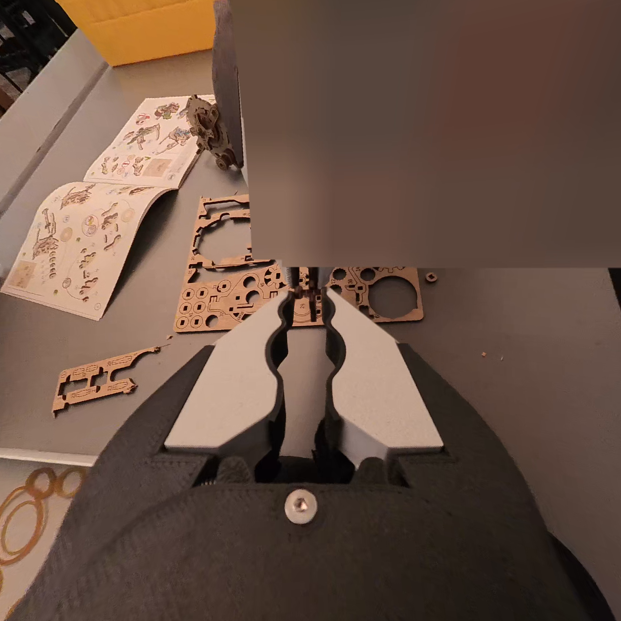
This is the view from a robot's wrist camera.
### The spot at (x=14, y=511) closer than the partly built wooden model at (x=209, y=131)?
Yes.

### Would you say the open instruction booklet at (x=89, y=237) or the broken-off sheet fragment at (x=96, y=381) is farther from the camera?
open instruction booklet

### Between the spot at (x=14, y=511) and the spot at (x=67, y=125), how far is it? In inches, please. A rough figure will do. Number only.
19

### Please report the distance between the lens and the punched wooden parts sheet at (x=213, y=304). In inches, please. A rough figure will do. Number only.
8

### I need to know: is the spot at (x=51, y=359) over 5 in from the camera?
Yes.

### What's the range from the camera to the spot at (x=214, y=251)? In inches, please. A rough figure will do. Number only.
9

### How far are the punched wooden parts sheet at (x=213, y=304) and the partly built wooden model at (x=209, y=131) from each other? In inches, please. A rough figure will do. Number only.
6

